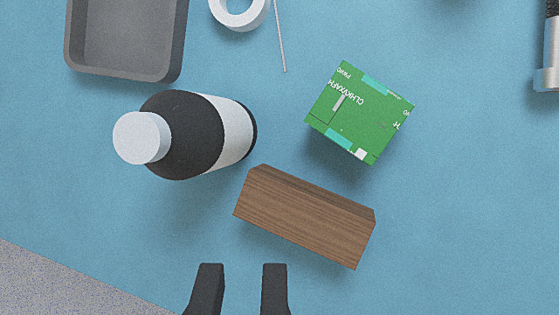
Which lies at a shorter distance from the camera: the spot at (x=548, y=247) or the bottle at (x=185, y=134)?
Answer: Closer: the bottle at (x=185, y=134)
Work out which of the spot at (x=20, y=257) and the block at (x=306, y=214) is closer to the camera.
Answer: The block at (x=306, y=214) is nearer.
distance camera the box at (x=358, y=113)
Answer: It's roughly 280 millimetres from the lens.
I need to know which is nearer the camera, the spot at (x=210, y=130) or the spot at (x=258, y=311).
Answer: The spot at (x=210, y=130).
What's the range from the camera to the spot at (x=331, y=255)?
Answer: The spot at (x=331, y=255) sits about 295 millimetres away.
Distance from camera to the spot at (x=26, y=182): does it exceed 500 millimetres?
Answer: no
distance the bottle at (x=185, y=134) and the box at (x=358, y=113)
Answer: Looks like 129 millimetres.
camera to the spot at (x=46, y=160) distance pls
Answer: Around 399 millimetres.
